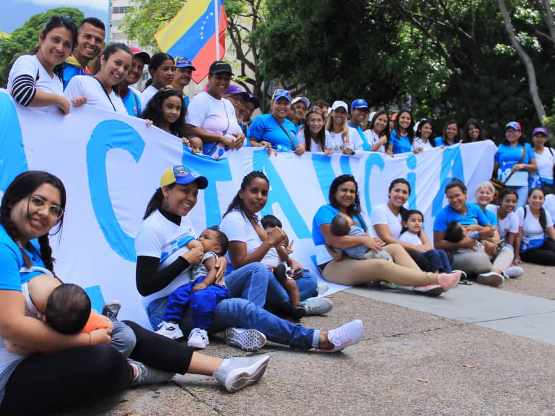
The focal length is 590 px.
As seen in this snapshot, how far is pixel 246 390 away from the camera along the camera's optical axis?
318cm

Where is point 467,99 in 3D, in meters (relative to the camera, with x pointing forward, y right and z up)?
(15.32, 4.91, 2.81)

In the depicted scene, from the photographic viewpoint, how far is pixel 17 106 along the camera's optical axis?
421 cm

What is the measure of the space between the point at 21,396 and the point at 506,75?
49.5ft

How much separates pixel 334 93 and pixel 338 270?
1146 centimetres

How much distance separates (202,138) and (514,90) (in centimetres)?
1090

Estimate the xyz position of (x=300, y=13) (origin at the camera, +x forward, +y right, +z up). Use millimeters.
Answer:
(16193, 640, 5311)

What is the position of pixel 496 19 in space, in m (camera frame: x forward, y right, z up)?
(14.66, 5.40, 4.65)

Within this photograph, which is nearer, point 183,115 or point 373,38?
point 183,115

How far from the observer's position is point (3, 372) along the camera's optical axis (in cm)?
253

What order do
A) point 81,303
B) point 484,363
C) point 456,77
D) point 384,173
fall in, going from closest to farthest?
point 81,303, point 484,363, point 384,173, point 456,77

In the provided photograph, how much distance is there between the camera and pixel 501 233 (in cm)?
862

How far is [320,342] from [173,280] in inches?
41.3

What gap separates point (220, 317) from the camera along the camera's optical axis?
400 centimetres

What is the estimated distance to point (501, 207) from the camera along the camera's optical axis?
866cm

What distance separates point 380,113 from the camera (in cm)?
867

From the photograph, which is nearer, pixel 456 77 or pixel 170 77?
pixel 170 77

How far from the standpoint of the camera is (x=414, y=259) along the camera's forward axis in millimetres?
6605

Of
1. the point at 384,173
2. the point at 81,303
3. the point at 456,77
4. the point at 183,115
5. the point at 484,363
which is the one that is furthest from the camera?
the point at 456,77

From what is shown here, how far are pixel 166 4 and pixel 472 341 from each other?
27026 mm

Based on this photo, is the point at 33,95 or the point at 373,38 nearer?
the point at 33,95

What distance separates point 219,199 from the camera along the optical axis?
6090 mm

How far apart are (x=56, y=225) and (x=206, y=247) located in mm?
1048
